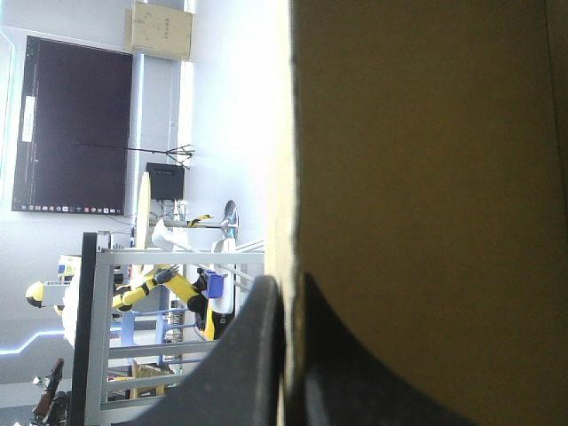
1. Can you estimate how far the point at <191, 276> is from the point at <247, 341>? Answer in feet. No need to be exact.
12
2. What's the z-distance of the point at <154, 337> from the camera? Answer in feet. No need to be exact.
15
3. what is distance of the point at <257, 54> to the camera
Answer in feet. No need to be exact.
11
4. Please report the distance between the lens and the point at <28, 116>. Answer in feet. No need to be exact.
16
5. Please tell me whether the point at <228, 375> or the point at <191, 276> is farther from the camera.
point at <191, 276>
